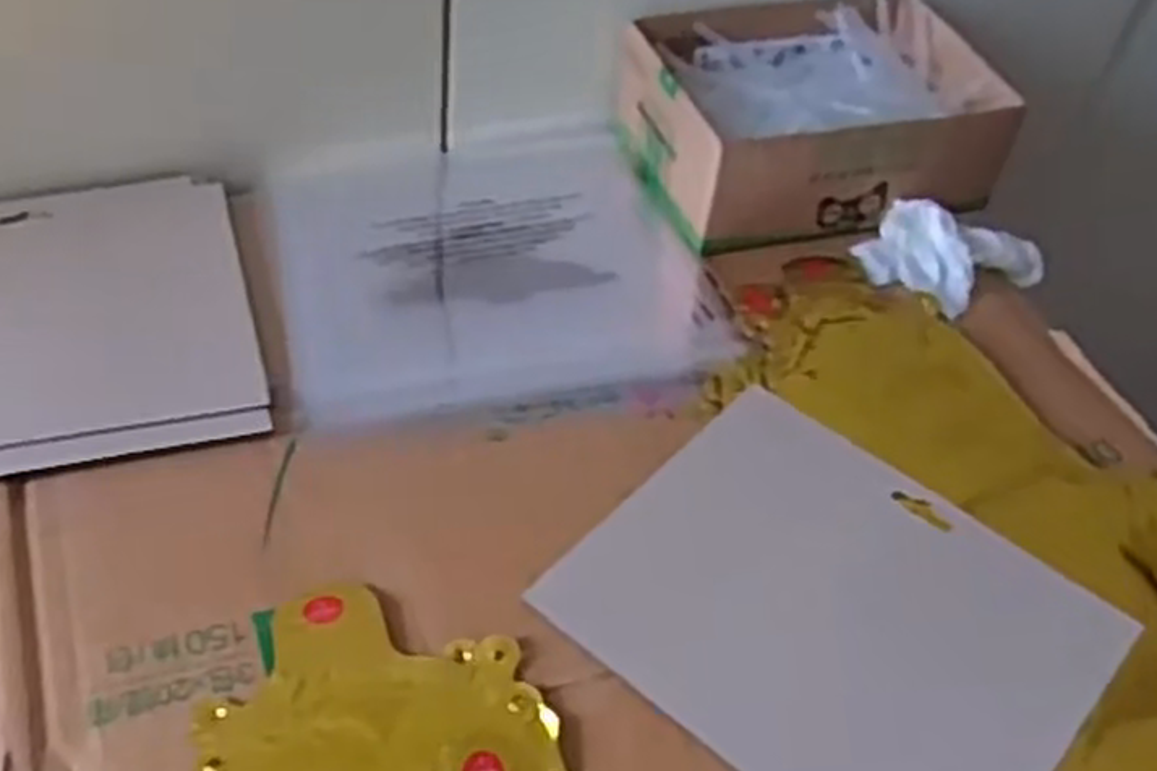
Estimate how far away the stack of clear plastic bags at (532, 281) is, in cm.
63.6
